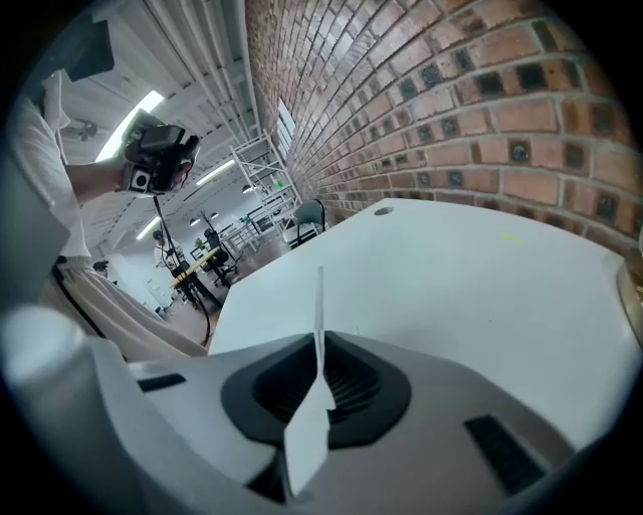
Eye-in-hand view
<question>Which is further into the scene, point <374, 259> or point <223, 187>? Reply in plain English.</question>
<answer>Looking at point <374, 259> and point <223, 187>, the one further back is point <223, 187>.</answer>
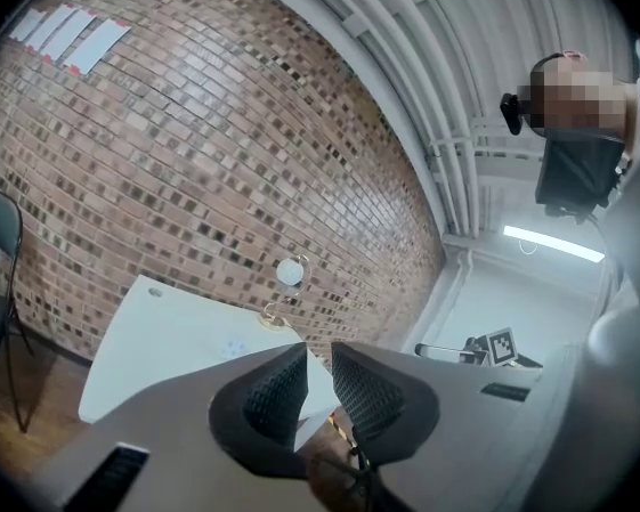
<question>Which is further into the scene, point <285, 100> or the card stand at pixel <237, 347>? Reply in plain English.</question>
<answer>Looking at point <285, 100> and the card stand at pixel <237, 347>, the one further back is point <285, 100>.</answer>
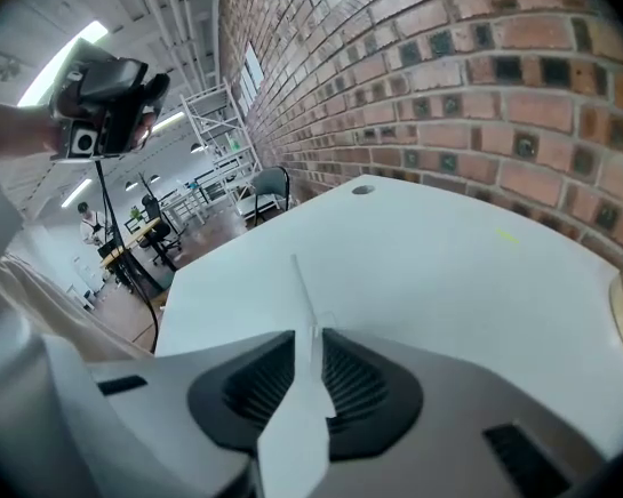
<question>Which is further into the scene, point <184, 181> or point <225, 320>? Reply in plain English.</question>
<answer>Looking at point <184, 181> and point <225, 320>, the one further back is point <184, 181>.</answer>
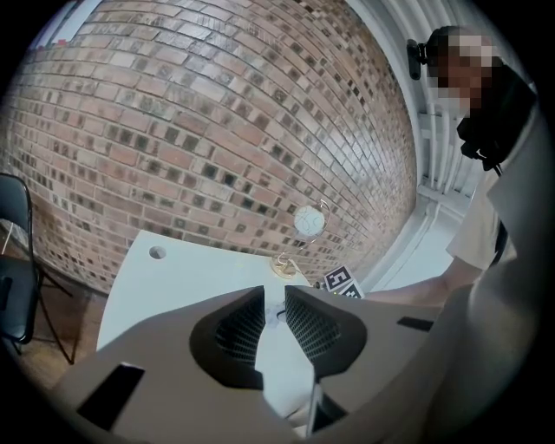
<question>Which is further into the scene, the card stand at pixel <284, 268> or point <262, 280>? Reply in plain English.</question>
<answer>Looking at the card stand at pixel <284, 268> and point <262, 280>, the one further back is the card stand at pixel <284, 268>.</answer>
